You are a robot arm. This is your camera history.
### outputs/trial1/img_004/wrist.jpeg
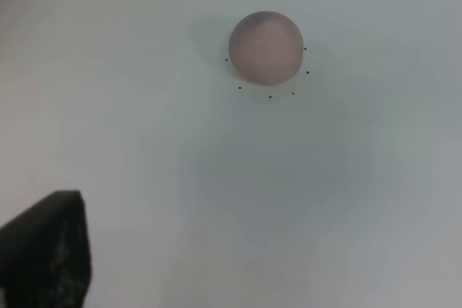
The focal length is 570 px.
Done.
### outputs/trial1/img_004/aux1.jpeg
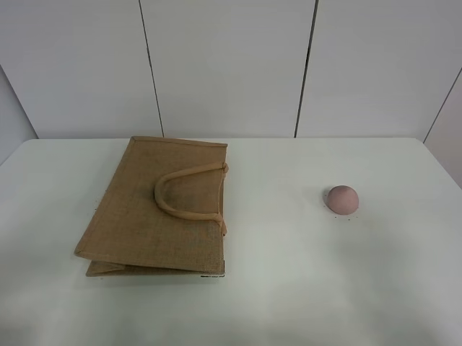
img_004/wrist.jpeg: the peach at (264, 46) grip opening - 66 mm
